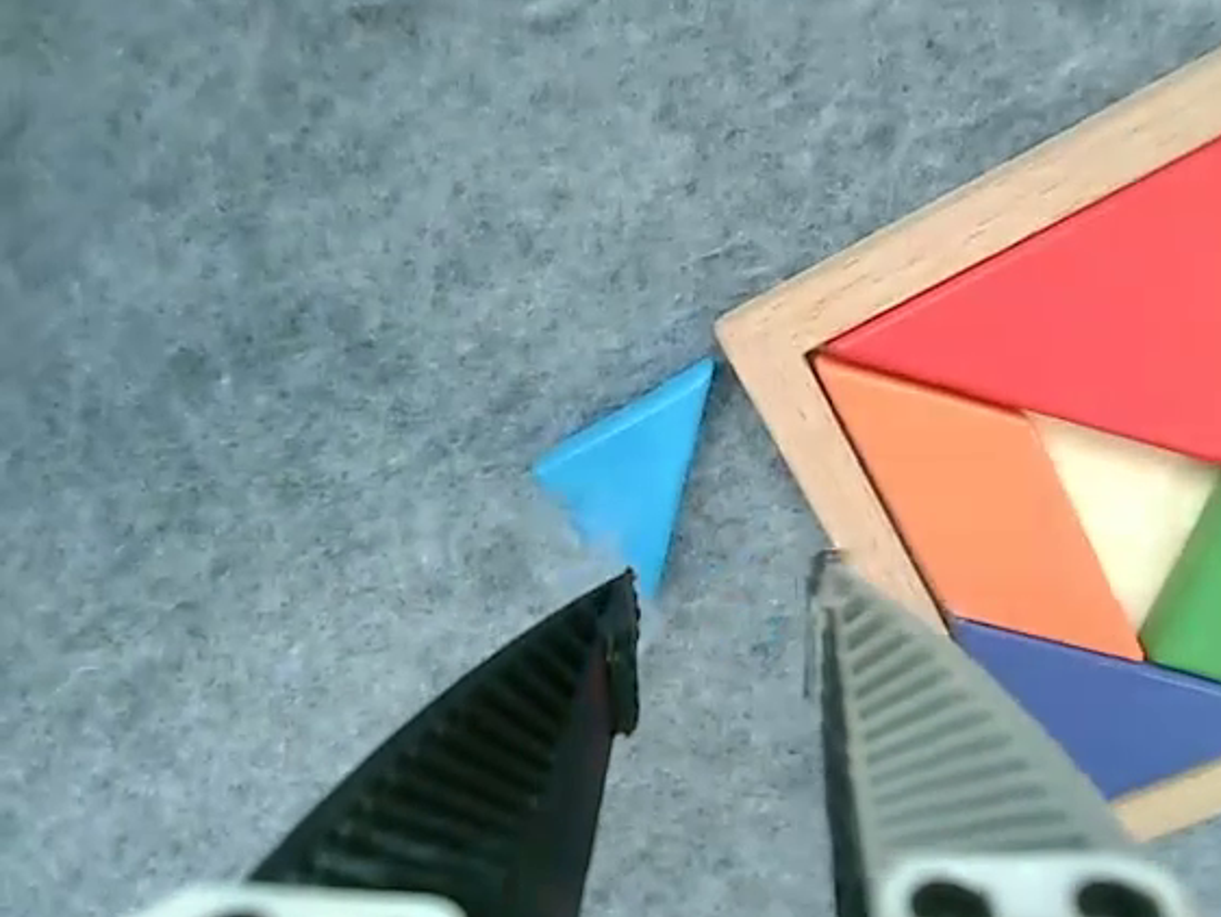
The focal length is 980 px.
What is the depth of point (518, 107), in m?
0.147
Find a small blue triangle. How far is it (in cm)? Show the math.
Location: (633, 472)
Edge pixels: (559, 445), (685, 479)
Size in pixels = sqrt((685 - 559)**2 + (479 - 445)**2) = 131 px
Real size ~ 2.2 cm
Depth = focal length * real size / size in pixels = 980 * 2.2 / 131 = 16.5 cm
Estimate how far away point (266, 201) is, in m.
0.153
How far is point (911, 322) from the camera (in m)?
0.147
